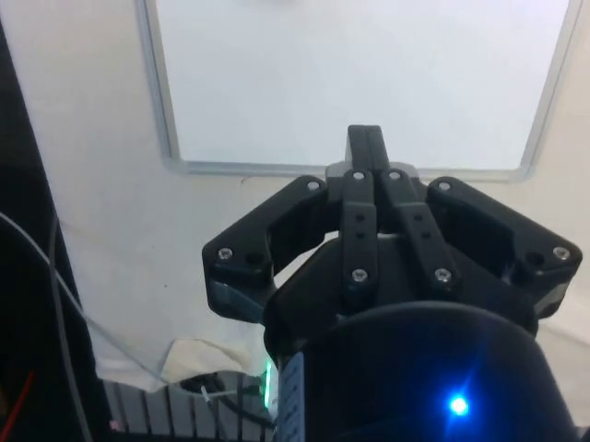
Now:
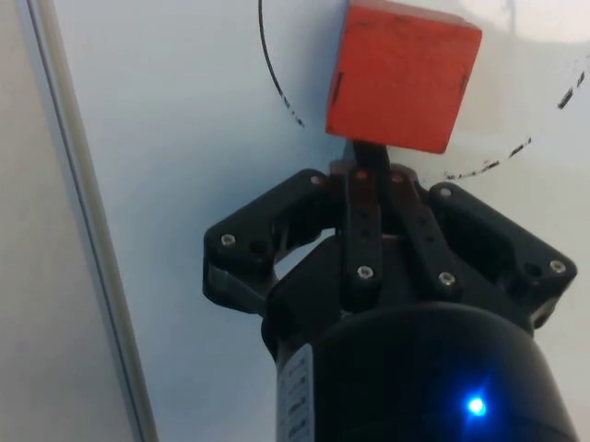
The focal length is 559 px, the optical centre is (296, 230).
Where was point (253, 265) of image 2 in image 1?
moved
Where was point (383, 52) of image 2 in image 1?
out of view
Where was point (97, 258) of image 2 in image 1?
out of view
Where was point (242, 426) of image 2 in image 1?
out of view
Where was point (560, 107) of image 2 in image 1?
out of view
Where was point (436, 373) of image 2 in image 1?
on the gripper
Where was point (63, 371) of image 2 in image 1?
out of view
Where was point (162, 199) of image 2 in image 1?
out of view
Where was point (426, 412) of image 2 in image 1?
on the gripper
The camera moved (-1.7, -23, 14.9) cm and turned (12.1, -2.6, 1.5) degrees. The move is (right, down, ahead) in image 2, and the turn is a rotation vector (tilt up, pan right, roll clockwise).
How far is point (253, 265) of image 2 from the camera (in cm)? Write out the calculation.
In image 1: it moved, so can't triangulate
Depth by eye ≈ 15.6 cm
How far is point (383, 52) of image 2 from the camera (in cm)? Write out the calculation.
In image 1: out of view, so can't triangulate
Depth by eye ≈ 20.1 cm
